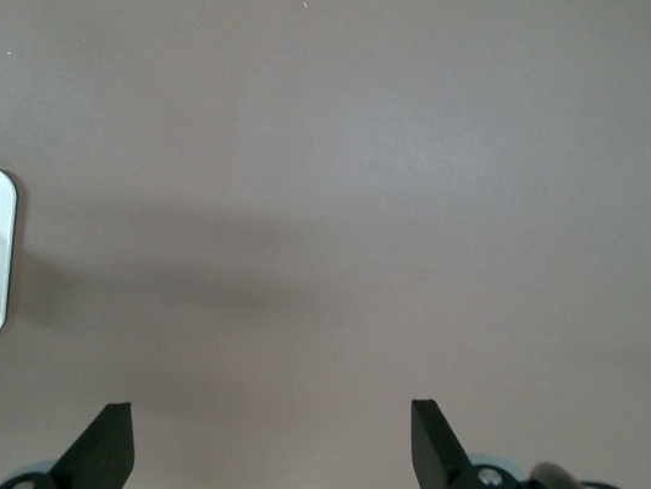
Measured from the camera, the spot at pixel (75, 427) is 23.9 inches away.
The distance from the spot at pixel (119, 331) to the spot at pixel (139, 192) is 7.1 inches.
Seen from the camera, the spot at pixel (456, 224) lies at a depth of 22.4 inches.
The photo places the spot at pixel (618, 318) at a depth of 23.0 inches.
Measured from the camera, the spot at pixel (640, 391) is 23.4 inches away.
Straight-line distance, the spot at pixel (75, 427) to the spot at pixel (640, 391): 28.3 inches.
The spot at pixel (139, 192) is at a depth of 22.3 inches.
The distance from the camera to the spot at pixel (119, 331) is 23.2 inches.
